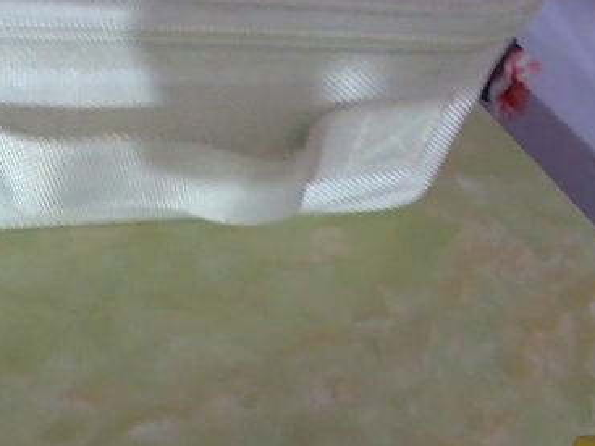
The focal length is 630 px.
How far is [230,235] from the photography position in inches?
9.26

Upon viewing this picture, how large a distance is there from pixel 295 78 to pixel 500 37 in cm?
6.7

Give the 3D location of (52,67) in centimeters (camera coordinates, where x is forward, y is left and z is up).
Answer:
(16.2, 6.5, 4.1)

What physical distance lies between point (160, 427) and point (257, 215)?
0.240 feet

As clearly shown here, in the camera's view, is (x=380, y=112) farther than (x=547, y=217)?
No

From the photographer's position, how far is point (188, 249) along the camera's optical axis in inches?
8.91

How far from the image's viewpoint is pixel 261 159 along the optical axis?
0.647 feet

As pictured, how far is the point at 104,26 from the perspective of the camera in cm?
15.8

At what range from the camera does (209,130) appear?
0.191 m

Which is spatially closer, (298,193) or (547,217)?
(298,193)

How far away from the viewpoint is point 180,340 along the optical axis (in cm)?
20.2

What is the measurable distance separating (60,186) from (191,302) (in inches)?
2.30

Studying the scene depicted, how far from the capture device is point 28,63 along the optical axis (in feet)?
0.524

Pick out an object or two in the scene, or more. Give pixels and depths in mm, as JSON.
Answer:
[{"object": "case", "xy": [118, 36], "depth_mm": 161}]

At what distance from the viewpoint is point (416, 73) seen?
198 millimetres

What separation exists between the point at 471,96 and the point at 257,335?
0.109 metres

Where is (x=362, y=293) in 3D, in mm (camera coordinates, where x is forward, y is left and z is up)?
(232, -23, -26)

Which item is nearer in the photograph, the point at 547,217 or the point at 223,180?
the point at 223,180
